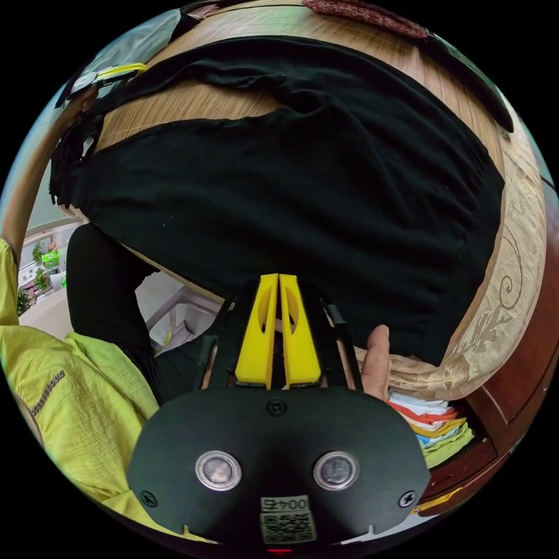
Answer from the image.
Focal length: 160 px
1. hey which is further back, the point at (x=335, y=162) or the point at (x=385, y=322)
point at (x=385, y=322)
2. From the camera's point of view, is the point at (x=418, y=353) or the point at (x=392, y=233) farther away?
point at (x=418, y=353)
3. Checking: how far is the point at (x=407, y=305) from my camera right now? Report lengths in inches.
5.5
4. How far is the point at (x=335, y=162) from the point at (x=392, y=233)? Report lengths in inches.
3.4
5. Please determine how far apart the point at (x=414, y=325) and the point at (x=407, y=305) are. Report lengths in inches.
1.3
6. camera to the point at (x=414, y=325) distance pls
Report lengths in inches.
5.7
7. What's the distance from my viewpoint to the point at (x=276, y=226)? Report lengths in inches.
6.1
